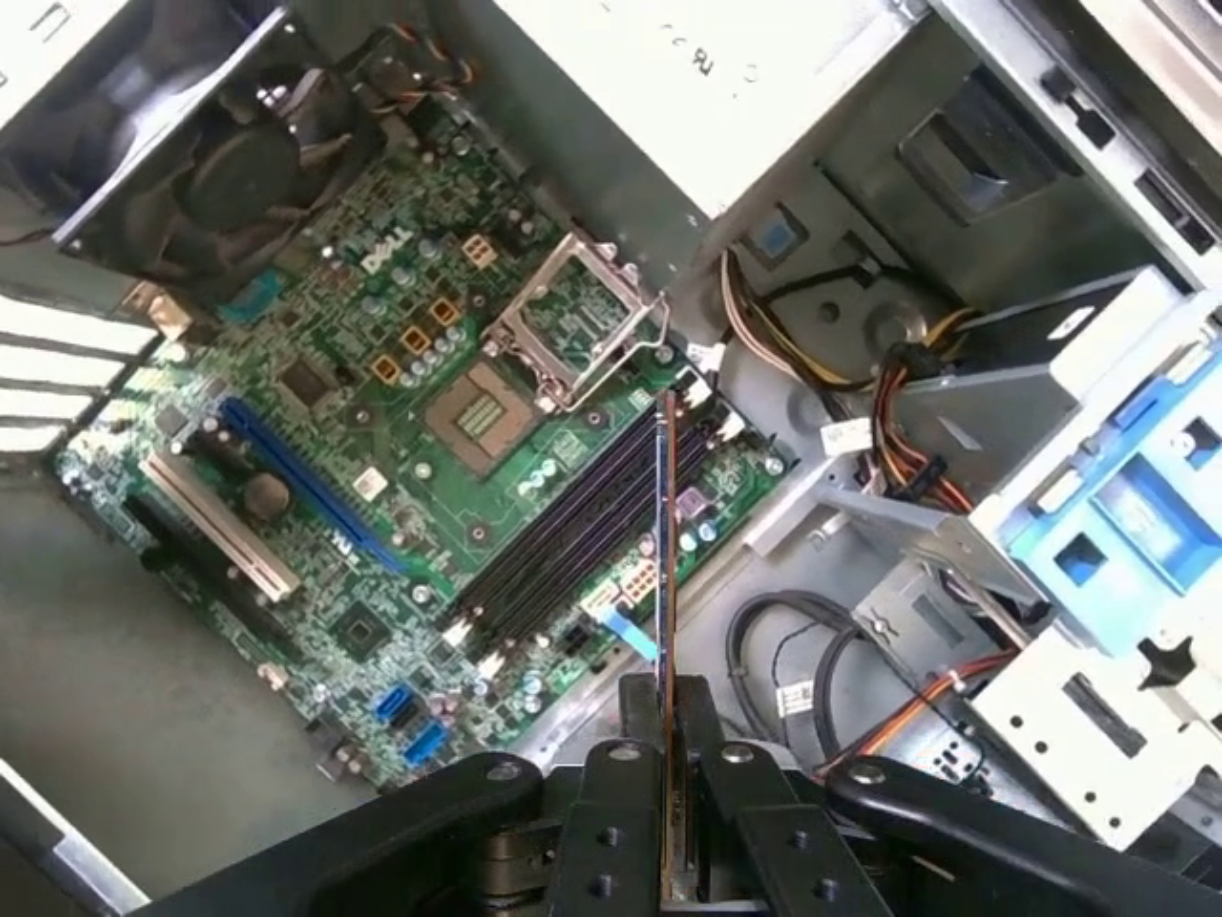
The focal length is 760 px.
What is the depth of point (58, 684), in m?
0.262
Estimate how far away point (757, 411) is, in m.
0.357
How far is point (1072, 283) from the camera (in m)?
0.256
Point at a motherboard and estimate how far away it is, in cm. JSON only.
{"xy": [388, 476], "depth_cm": 34.7}
